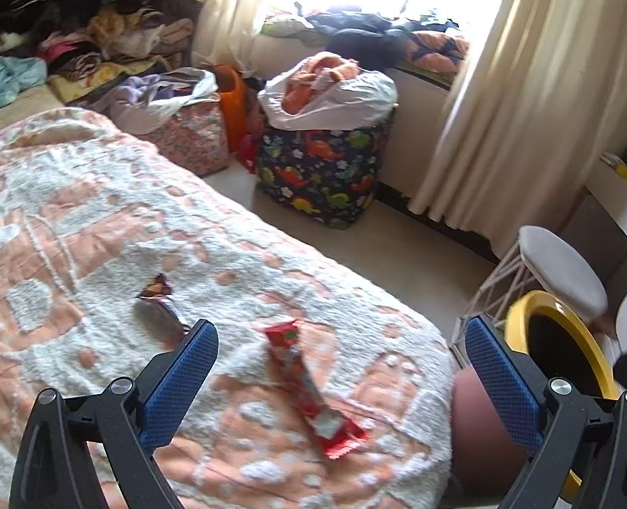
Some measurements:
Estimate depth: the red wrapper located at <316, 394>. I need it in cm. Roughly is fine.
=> 19 centimetres
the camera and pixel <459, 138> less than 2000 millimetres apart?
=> yes
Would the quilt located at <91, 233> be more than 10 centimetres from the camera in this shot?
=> yes
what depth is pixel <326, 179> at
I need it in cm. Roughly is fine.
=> 108 centimetres
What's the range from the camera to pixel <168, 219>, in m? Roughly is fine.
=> 0.29 metres
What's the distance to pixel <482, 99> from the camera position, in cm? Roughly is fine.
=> 90 centimetres
